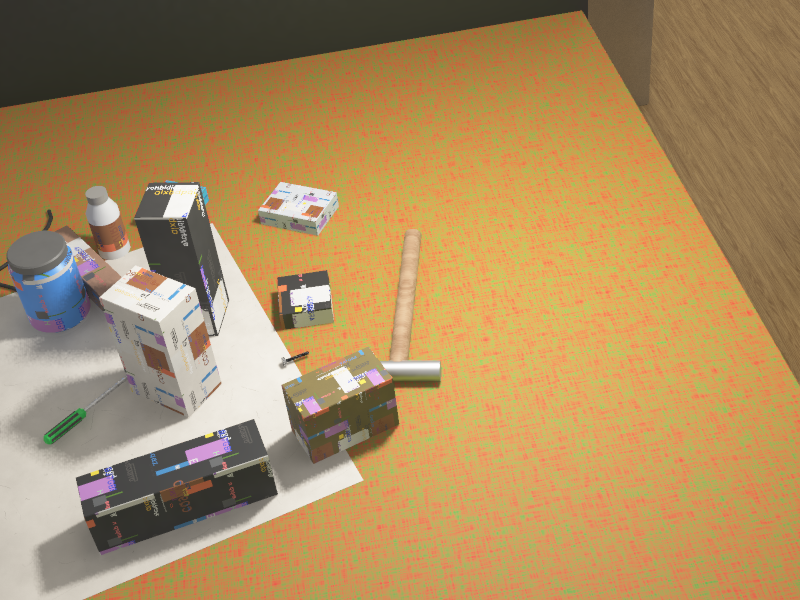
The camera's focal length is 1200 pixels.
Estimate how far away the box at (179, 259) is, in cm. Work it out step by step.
True size ≈ 9.3 cm
Edge pixels: (150, 267), (216, 251)
Size in pixels = √((216 − 150)² + (267 − 251)²) = 68 px
Depth = focal length × true size ÷ size in pixels = 1200 × 9.3 ÷ 68 = 164.1 cm
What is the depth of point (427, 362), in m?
1.522
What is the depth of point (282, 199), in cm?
180.3
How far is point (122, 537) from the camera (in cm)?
137.1
